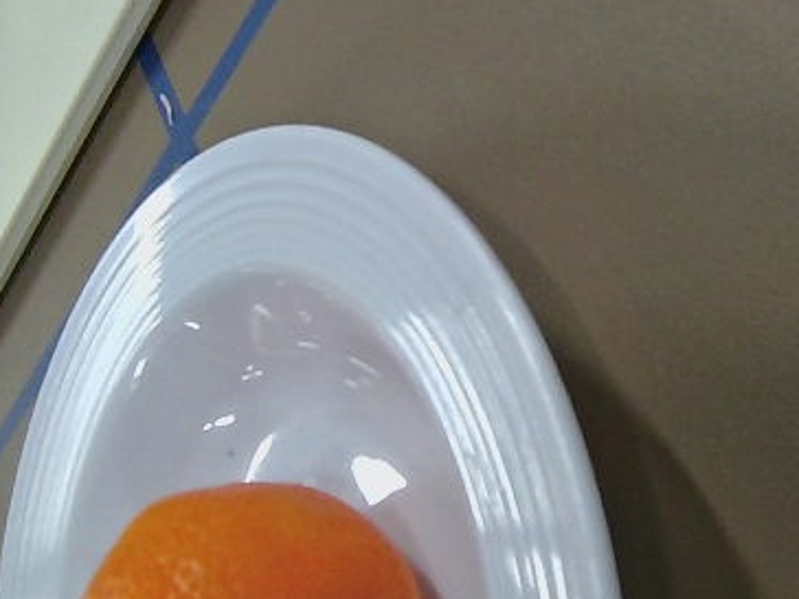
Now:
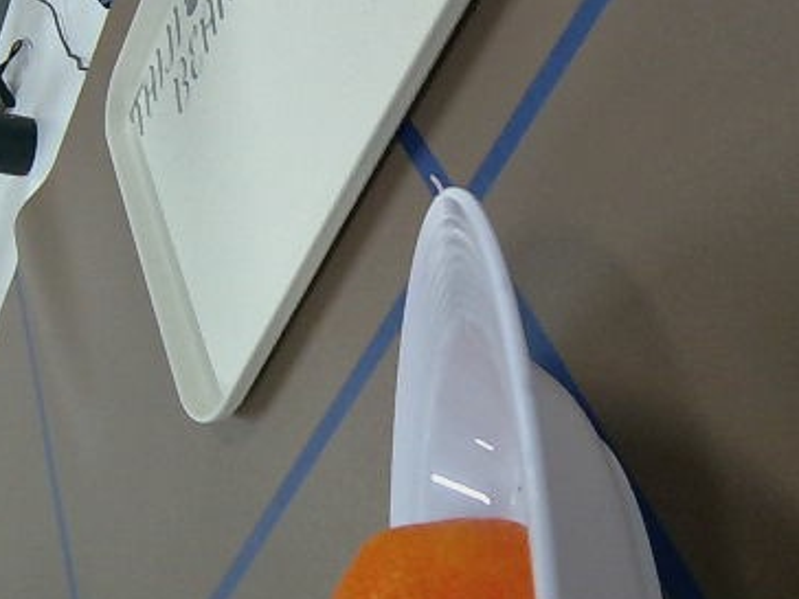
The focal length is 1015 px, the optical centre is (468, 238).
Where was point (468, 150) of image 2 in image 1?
[197, 67]
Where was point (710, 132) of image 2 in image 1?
[406, 40]
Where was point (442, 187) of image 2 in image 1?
[170, 108]
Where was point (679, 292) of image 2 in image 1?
hidden
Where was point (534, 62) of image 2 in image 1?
out of view
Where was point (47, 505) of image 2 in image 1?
out of view
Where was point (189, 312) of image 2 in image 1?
out of view
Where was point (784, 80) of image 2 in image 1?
out of view
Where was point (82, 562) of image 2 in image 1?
out of view
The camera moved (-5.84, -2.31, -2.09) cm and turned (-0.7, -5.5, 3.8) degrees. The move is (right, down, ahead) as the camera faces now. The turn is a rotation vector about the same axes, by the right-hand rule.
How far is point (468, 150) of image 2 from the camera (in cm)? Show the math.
In image 1: (197, 67)
Lens distortion: small
With the camera's turn undone = (197, 67) rotated by (0.7, 5.5, -3.8) degrees = (288, 73)
Disparity in x = 288 - 468 = -180 px
Pixels from centre = 288 - 468 = -180 px
Depth = (focal length * move right - pixels from centre * move ahead) / disparity = (1015 * (-5.84) - (-180) * (-2.09)) / (-180) = (-5927.6 - 376.2) / (-180) = -6303.8 / (-180) = 35.0 cm
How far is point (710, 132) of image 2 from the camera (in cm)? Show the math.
In image 1: (406, 40)
Lens distortion: small
With the camera's turn undone = (406, 40) rotated by (0.7, 5.5, -3.8) degrees = (490, 29)
Disparity in x = 490 - 710 = -220 px
Pixels from centre = 490 - 468 = 22 px
Depth = (focal length * move right - pixels from centre * move ahead) / disparity = (1015 * (-5.84) - 22 * (-2.09)) / (-220) = (-5927.6 - (-45.98)) / (-220) = -5881.62 / (-220) = 26.7 cm
